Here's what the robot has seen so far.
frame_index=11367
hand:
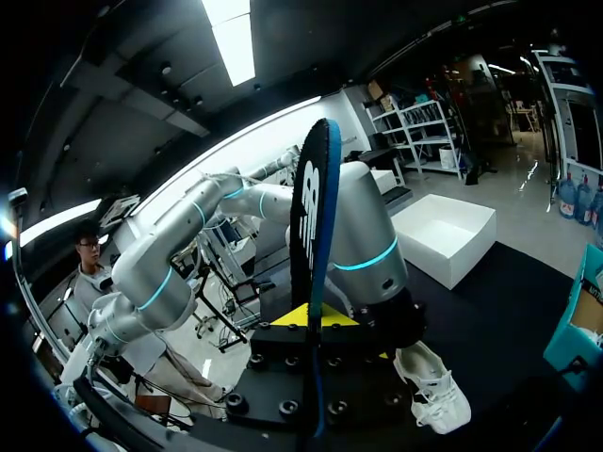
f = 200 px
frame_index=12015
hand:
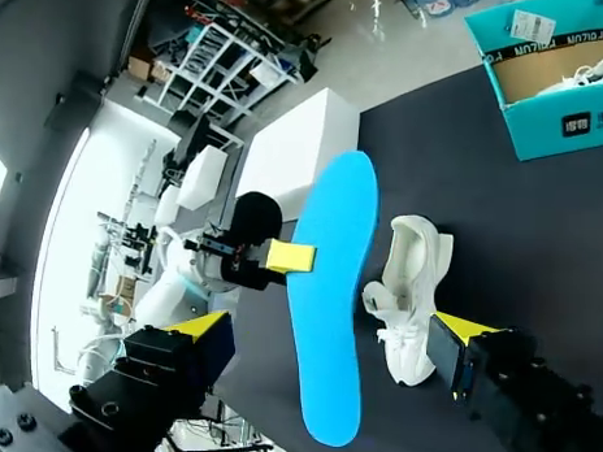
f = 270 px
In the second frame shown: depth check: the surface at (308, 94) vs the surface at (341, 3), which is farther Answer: the surface at (341, 3)
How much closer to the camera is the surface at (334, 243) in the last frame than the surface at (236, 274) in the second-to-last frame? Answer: 1.81 metres
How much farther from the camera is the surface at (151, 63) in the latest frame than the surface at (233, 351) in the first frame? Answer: 1.74 metres
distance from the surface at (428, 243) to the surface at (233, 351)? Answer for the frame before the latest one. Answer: around 2.05 metres
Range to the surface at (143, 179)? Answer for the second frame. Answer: around 3.98 metres
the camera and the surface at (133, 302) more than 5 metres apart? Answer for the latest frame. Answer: no
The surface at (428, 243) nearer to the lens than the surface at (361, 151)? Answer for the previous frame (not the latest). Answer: yes
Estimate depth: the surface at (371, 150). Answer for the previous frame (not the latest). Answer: around 4.09 metres
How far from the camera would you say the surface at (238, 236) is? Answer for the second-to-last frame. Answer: around 3.63 metres
